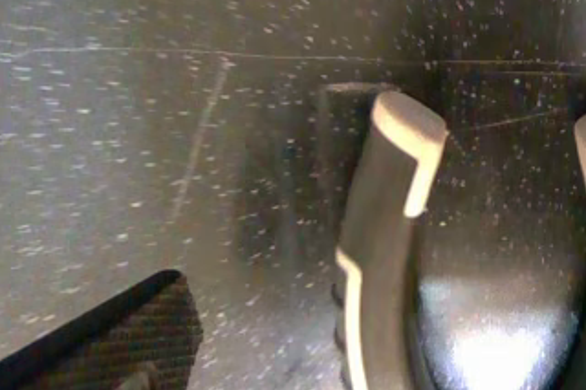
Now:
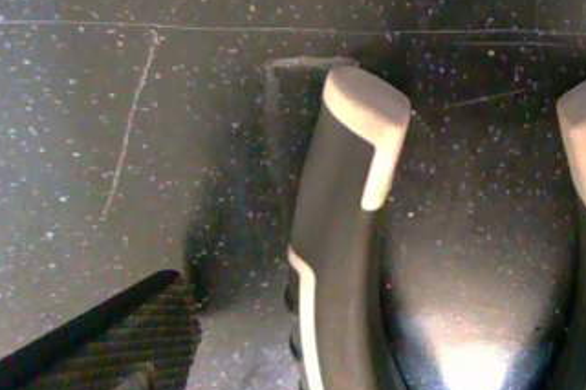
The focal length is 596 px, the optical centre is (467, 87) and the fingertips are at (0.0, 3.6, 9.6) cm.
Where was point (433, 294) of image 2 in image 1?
[461, 296]
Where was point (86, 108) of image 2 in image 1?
[163, 124]
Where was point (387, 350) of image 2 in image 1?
[418, 348]
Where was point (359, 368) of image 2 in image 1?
[397, 361]
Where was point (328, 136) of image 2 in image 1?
[376, 152]
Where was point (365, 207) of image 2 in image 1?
[407, 215]
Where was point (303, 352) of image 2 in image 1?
[347, 345]
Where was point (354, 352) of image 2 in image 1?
[393, 345]
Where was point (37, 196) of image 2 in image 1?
[115, 202]
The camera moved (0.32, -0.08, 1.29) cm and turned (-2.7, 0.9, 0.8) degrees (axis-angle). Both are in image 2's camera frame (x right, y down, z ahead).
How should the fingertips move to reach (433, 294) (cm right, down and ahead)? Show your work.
Match in image 1: (461, 296)
Lens distortion: small
Without the rotation = (461, 296) rotated by (2.7, -0.9, -0.8) degrees = (454, 265)
Shift in y = 265 - 294 = -29 px
Pixels from centre = 265 - 87 = 178 px
Depth = (focal length * move down - pixels from centre * move ahead) / shift = (596 * (-0.08) - 178 * 1.29) / (-29) = (-47.68 - 229.62) / (-29) = -277.3 / (-29) = 9.6 cm
Right of the camera = (x - centre x) * depth / focal length = (433 - 467) * 9.6 / 596 = -0.5 cm
Down from the camera = (y - centre y) * depth / focal length = (294 - 87) * 9.6 / 596 = 3.3 cm
From the fingertips = (right, down, depth) - fingertips = (-0.5, 3.3, 9.6) - (0.0, 3.6, 9.6) = (-0.5, -0.3, 0.0) cm
Between the fingers? yes
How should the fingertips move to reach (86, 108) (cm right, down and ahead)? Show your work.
Match in image 1: (163, 124)
Lens distortion: small
Without the rotation = (163, 124) rotated by (2.7, -0.9, -0.8) degrees = (152, 100)
Shift in x = 152 - 86 = 66 px
Pixels from centre = 152 - 467 = -315 px
Depth = (focal length * move right - pixels from centre * move ahead) / shift = (596 * 0.32 - (-315) * 1.29) / 66 = (190.72 - (-406.35)) / 66 = 597.07 / 66 = 9.0 cm
Right of the camera = (x - centre x) * depth / focal length = (86 - 467) * 9.0 / 596 = -5.8 cm
Down from the camera = (y - centre y) * depth / focal length = (108 - 87) * 9.0 / 596 = 0.3 cm
From the fingertips = (right, down, depth) - fingertips = (-5.8, 0.3, 9.0) - (0.0, 3.6, 9.6) = (-5.8, -3.3, -0.6) cm
Between the fingers? no
